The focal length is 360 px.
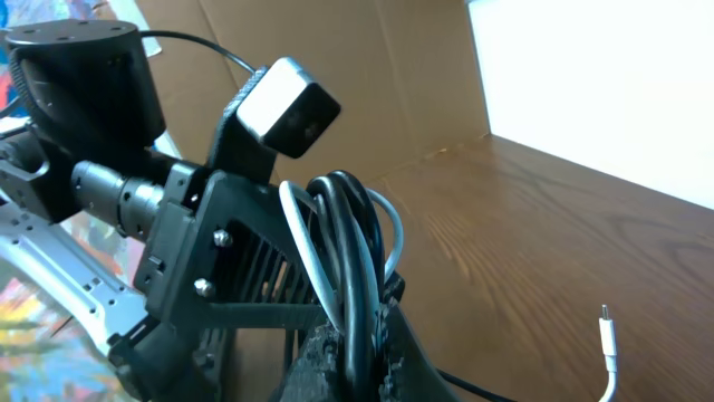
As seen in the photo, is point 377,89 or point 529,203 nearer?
point 529,203

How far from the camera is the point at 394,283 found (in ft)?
0.707

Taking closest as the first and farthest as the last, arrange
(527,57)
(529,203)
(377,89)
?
(529,203), (527,57), (377,89)

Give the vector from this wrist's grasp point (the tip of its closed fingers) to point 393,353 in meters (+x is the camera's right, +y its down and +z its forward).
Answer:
(0.008, -0.006, -0.028)

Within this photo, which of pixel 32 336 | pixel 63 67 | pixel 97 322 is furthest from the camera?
pixel 32 336

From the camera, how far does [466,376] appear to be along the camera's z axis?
411 millimetres

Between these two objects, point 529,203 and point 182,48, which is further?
point 182,48

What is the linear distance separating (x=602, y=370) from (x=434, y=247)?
314 mm

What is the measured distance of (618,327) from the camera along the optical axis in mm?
404

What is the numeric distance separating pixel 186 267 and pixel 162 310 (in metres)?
0.021

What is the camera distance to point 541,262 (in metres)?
0.532

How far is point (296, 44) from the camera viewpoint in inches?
33.87

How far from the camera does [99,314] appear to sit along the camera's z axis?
39.2cm

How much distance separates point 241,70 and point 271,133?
77.3 centimetres

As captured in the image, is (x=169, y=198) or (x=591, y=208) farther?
(x=591, y=208)

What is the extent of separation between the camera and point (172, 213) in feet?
0.510

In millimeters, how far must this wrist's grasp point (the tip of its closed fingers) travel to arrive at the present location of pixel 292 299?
75

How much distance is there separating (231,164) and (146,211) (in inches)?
2.02

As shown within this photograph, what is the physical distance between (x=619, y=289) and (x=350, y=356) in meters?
0.507

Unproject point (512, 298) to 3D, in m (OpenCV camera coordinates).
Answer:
(0.216, 0.135, 0.489)

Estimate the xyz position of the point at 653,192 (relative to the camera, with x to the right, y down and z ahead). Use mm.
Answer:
(490, -10, 586)

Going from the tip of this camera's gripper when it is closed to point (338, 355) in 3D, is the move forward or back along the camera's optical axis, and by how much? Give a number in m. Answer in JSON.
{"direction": "back", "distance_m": 0.019}

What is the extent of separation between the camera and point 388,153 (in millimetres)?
1004

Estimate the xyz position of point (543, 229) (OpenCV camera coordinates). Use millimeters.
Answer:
(315, 51, 597)

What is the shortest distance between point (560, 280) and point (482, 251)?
0.130 m

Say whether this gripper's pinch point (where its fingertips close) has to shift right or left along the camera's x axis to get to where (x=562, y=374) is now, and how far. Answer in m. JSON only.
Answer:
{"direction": "right", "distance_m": 0.221}

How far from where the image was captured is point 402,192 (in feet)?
2.902
